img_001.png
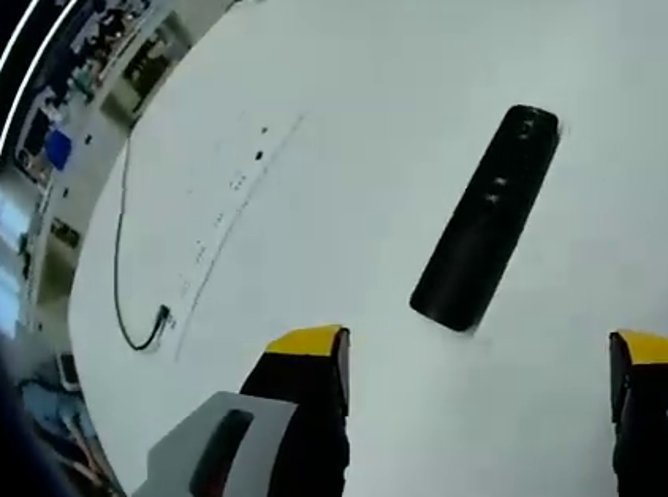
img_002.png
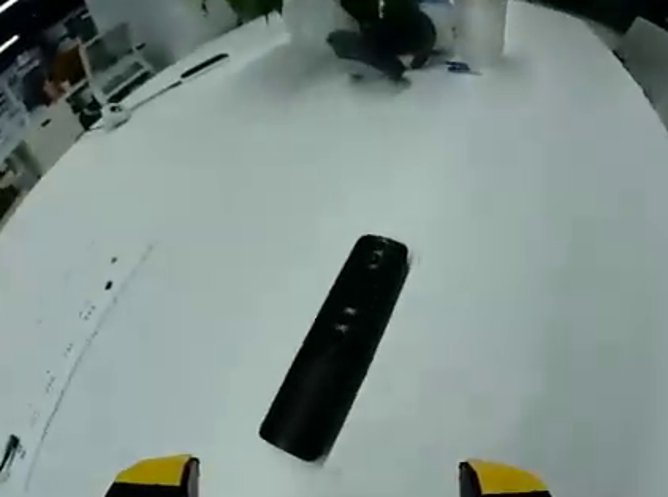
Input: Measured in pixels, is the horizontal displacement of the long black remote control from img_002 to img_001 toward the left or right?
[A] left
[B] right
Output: [B]
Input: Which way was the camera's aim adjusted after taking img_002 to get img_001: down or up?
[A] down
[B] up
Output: [A]
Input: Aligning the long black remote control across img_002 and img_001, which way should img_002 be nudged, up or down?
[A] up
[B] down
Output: [A]
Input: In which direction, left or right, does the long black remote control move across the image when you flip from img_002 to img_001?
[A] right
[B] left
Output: [A]
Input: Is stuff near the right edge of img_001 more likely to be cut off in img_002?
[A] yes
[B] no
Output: [B]
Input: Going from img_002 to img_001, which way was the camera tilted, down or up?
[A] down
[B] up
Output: [A]
